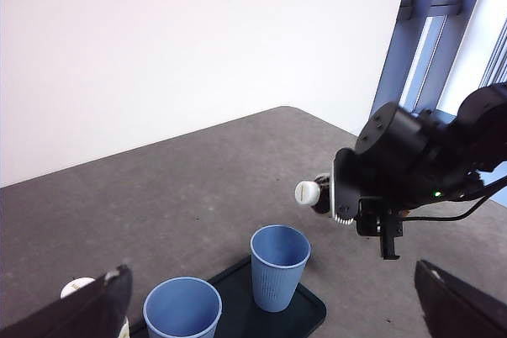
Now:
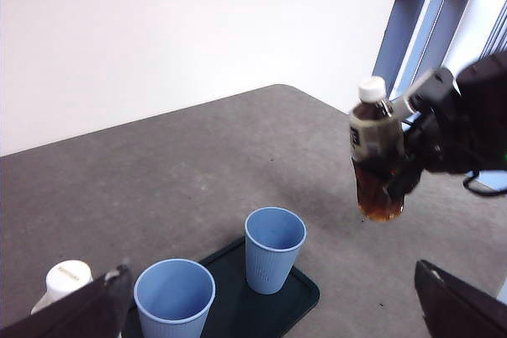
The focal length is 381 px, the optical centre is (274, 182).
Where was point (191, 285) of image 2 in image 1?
[198, 302]
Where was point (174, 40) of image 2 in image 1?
[181, 68]
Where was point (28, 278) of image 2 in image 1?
[42, 299]
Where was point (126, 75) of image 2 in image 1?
[136, 102]
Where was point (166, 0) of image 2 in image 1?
[173, 31]
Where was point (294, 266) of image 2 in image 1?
[300, 283]
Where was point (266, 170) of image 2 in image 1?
[272, 190]
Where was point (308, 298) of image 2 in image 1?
[315, 315]
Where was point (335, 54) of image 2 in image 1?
[338, 76]
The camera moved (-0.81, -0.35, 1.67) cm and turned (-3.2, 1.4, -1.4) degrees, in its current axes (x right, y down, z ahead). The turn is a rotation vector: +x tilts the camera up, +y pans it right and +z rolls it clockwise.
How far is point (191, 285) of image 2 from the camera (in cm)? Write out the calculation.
Same point in image 1: (198, 302)
Lens distortion: small
Corrected for the turn = (198, 302) rotated by (3.2, -1.4, 1.4) degrees = (187, 278)
Disparity in y = 278 - 285 = -7 px, too small to triangulate
Estimated depth: about 44.9 cm
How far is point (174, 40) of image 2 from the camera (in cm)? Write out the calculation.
Same point in image 1: (181, 68)
Lens distortion: small
Corrected for the turn = (181, 68) rotated by (3.2, -1.4, 1.4) degrees = (172, 41)
Disparity in x = 172 - 174 = -2 px, too small to triangulate
Estimated depth: about 85.7 cm
